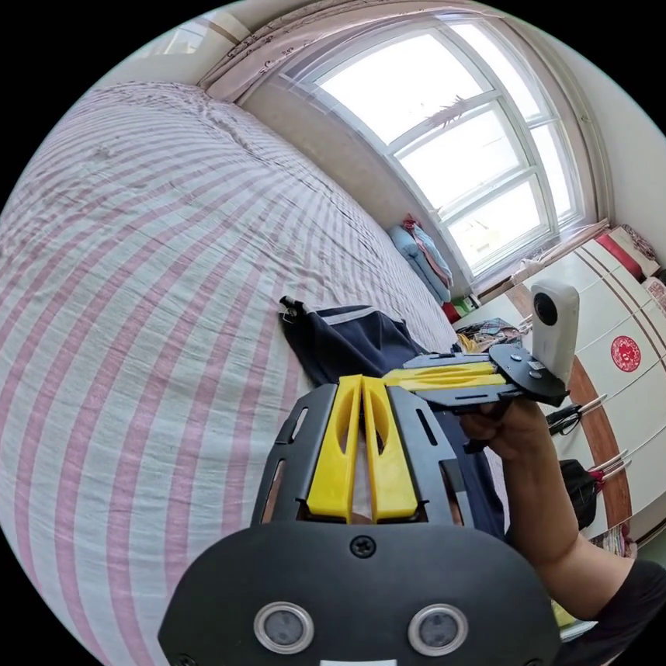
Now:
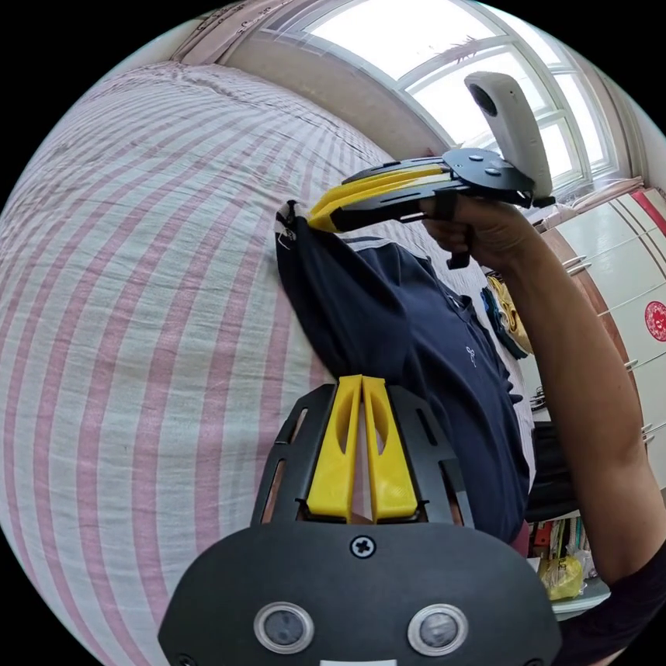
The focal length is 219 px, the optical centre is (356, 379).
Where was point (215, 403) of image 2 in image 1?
[244, 423]
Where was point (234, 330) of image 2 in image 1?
[260, 371]
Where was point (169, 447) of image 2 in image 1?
[208, 451]
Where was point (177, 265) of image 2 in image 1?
[218, 313]
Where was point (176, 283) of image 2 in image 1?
[217, 329]
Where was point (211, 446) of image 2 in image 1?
[241, 455]
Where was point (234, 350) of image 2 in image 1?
[259, 386]
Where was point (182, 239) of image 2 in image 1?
[221, 293]
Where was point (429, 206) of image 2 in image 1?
moved
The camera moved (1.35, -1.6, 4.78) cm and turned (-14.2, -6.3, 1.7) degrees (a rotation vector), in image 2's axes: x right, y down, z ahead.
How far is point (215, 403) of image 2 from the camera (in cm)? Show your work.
In image 1: (244, 423)
Lens distortion: too large to triangulate
Estimated depth ≈ 10.0 cm
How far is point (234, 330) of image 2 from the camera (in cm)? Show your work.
In image 1: (260, 371)
Lens distortion: too large to triangulate
Estimated depth ≈ 11.6 cm
